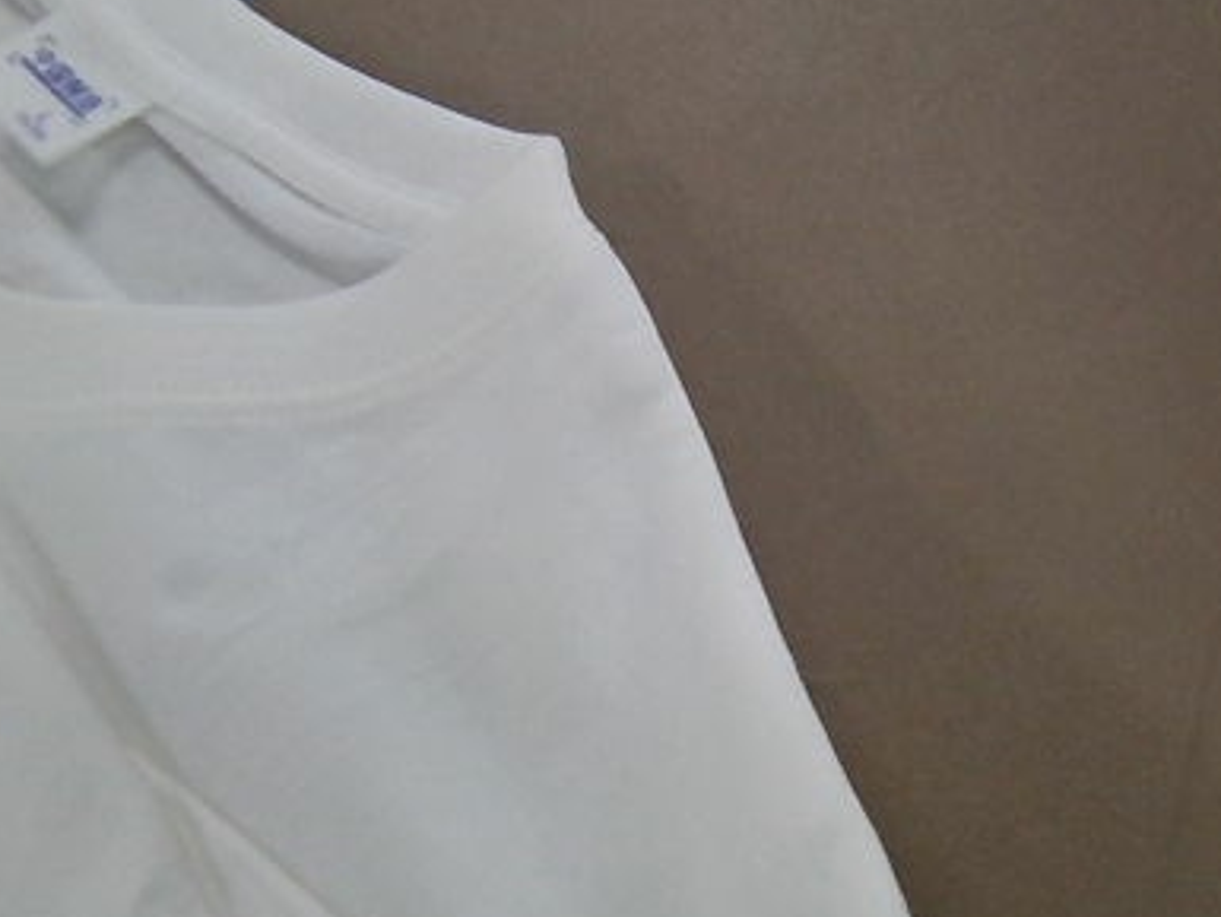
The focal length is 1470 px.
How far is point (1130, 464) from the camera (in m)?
0.253
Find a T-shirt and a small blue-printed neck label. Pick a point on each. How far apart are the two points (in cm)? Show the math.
T-shirt: at (328, 909), depth ~ 23.7 cm
Small blue-printed neck label: at (39, 84), depth ~ 28.9 cm
Gap across the image ~ 16.8 cm
Depth gap = 28.9 - 23.7 = 5.2 cm
Straight-line distance = sqrt(gap across the image**2 + depth gap**2) = sqrt(16.8**2 + 5.2**2) = 17.6 cm
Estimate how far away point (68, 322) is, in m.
0.272
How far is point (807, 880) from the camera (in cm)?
20.7
